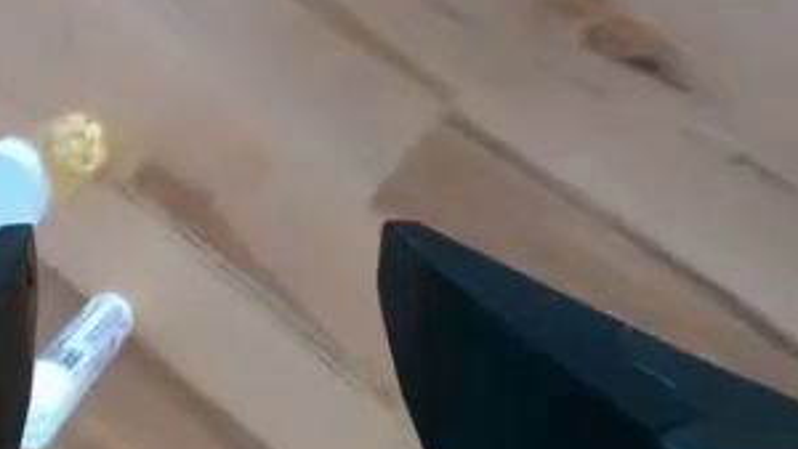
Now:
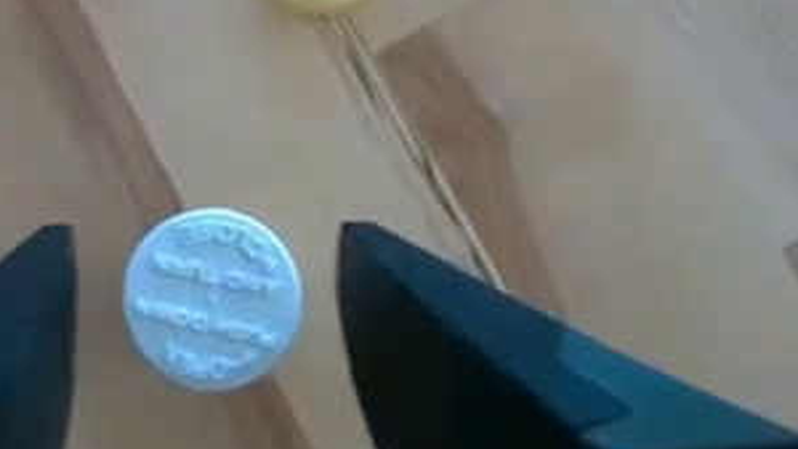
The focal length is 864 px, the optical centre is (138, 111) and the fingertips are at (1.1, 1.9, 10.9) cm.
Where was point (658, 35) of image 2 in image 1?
[260, 116]
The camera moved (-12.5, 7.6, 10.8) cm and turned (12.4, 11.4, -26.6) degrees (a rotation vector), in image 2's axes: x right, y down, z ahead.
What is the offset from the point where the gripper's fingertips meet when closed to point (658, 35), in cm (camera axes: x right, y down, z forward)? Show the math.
Same point in image 1: (260, 116)
Lens distortion: small
Without the rotation = (260, 116) rotated by (-12.4, -11.4, 26.6) degrees = (35, 315)
Parallax in x = 35 - 658 = -623 px
Pixels from centre = 35 - 138 = -103 px
Depth = (focal length · move right - pixels from centre · move ahead) / parallax = (864 · (-12.5) - (-103) · 10.8) / (-623) = (-10800 - (-1112.4)) / (-623) = -9687.6 / (-623) = 15.5 cm
Right of the camera = (x - centre x) · depth / focal length = (658 - 138) · 15.5 / 864 = 9.3 cm
Down from the camera = (y - centre y) · depth / focal length = (35 - 111) · 15.5 / 864 = -1.4 cm
Offset = (right, down, depth) - fingertips = (9.3, -1.4, 15.5) - (1.1, 1.9, 10.9) = (8.2, -3.3, 4.6) cm
Is that point where the fingertips would close? no
